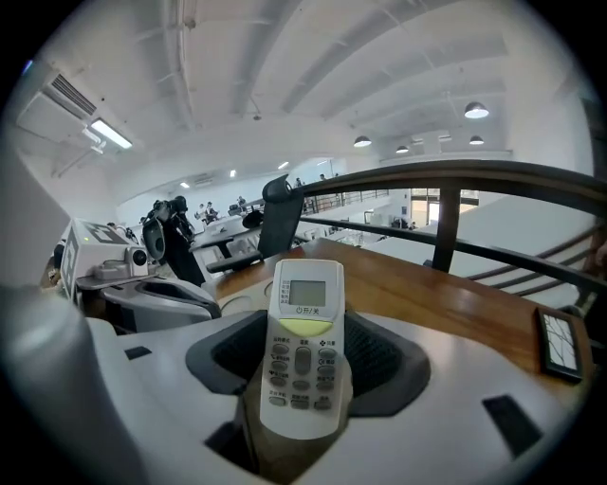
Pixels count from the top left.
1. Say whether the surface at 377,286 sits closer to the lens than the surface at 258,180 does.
yes
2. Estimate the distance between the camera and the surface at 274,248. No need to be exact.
36 in
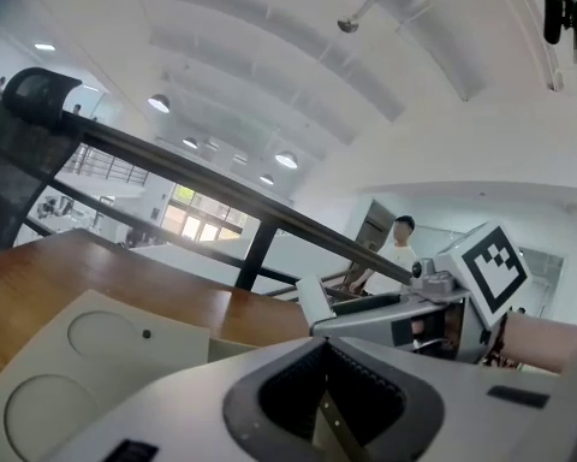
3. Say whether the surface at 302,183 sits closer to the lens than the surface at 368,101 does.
no
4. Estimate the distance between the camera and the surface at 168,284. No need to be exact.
15 in
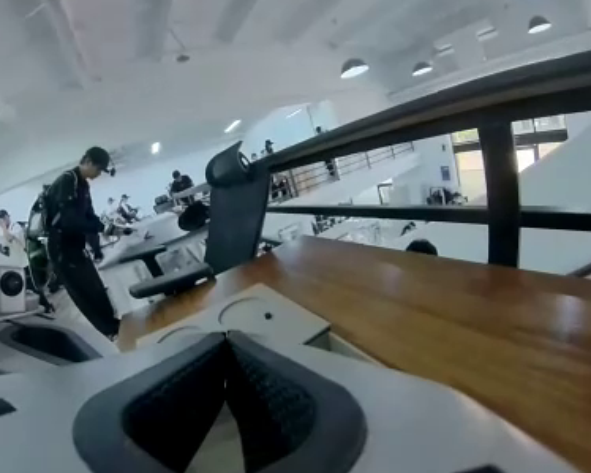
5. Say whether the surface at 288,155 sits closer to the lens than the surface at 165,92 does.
yes
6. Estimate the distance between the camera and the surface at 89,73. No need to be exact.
88 in
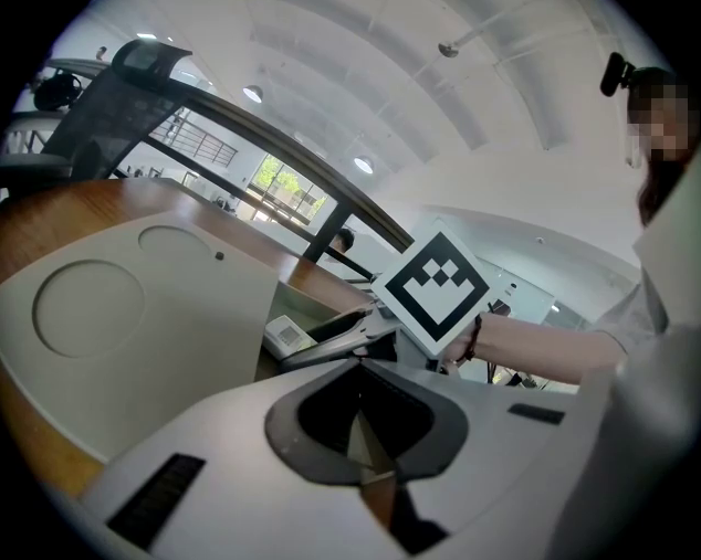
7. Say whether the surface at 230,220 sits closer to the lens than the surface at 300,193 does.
yes
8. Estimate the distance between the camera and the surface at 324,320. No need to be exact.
11 in
